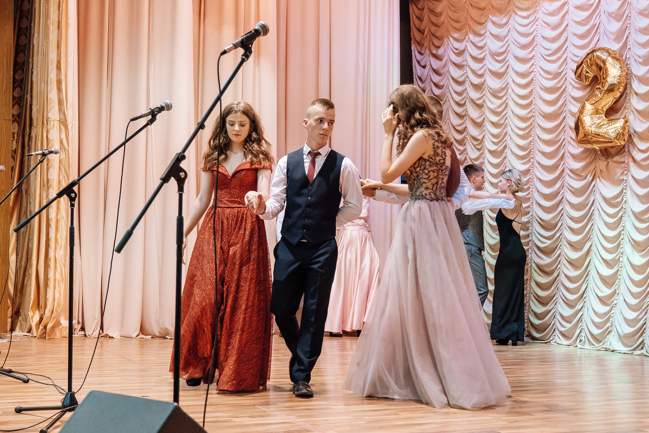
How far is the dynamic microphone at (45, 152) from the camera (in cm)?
508.0
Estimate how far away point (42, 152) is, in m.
5.053
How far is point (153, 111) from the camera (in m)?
3.784
